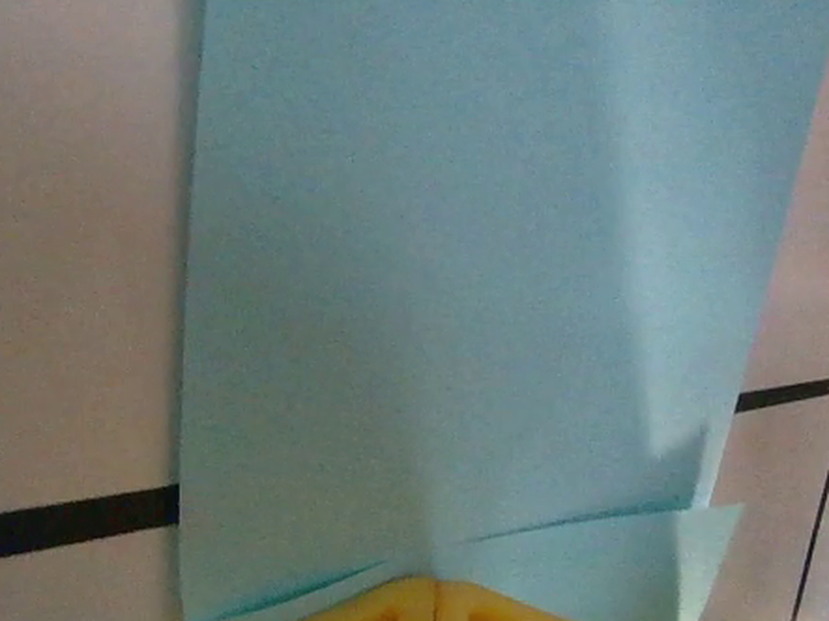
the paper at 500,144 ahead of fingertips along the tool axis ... 17 mm
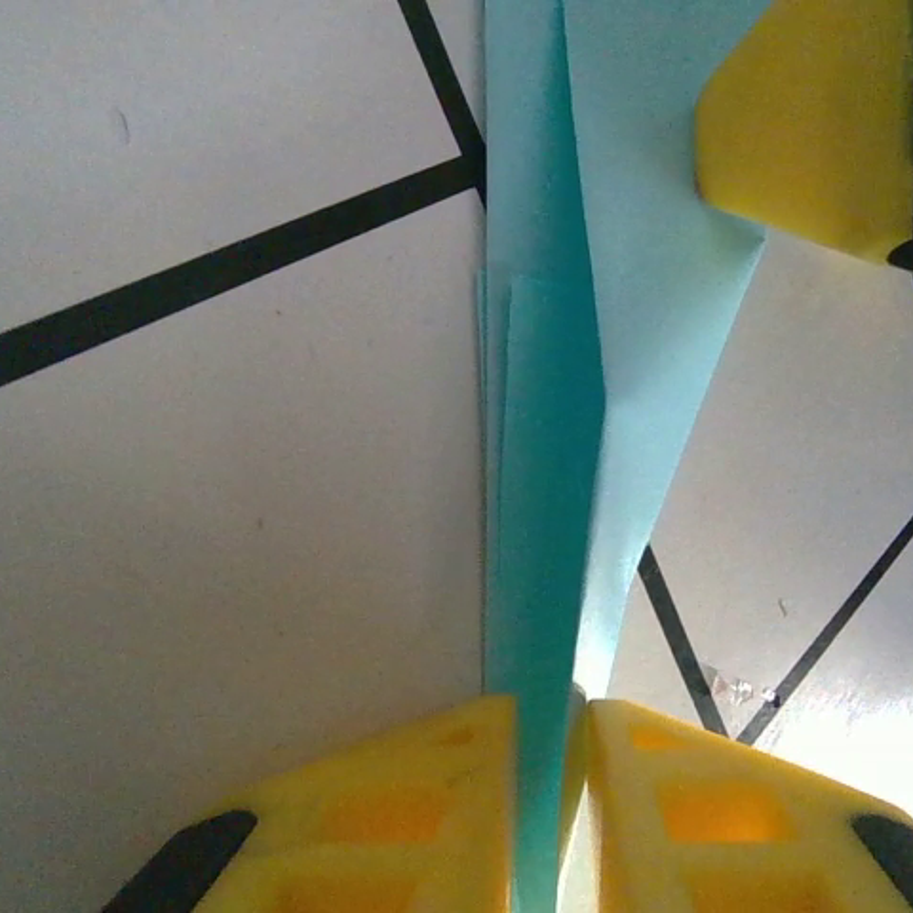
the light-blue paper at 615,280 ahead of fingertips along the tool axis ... 35 mm
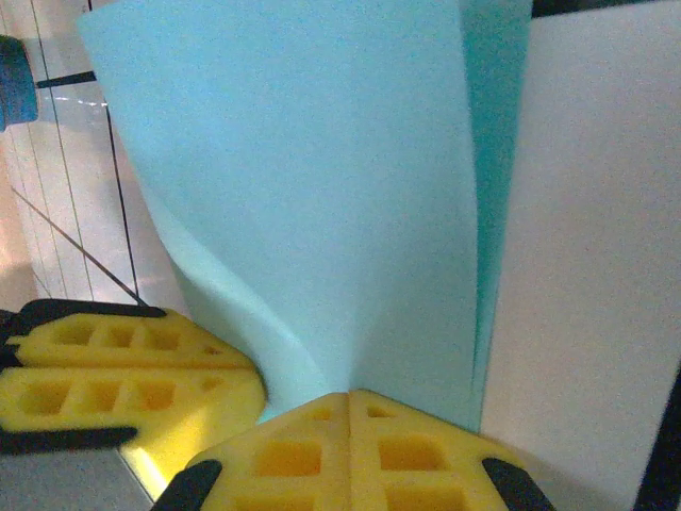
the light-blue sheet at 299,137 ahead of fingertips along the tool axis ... 10 mm
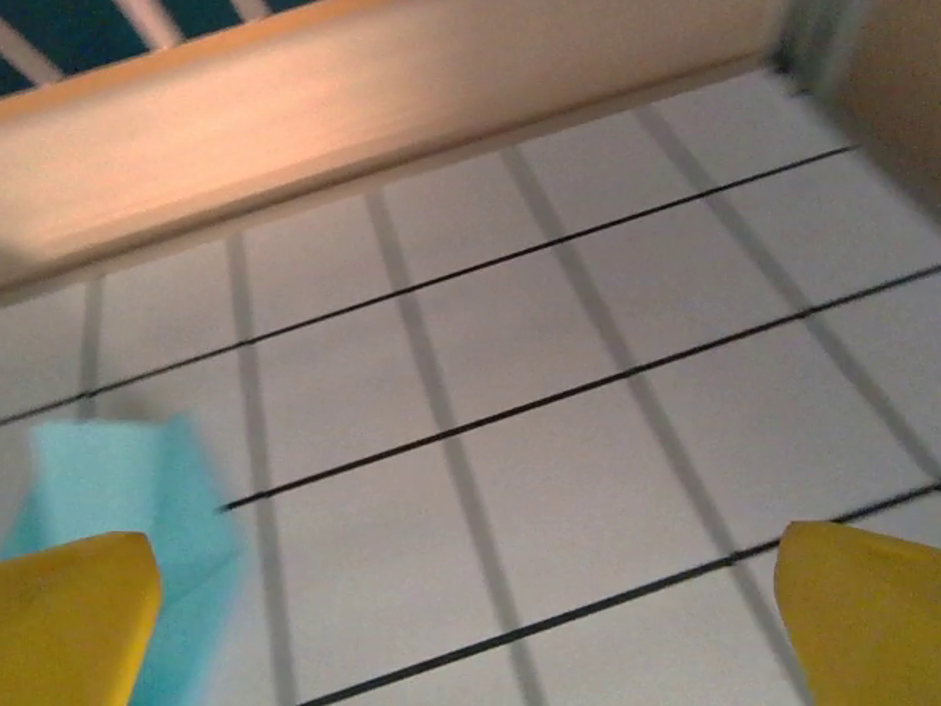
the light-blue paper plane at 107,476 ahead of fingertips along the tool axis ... 176 mm
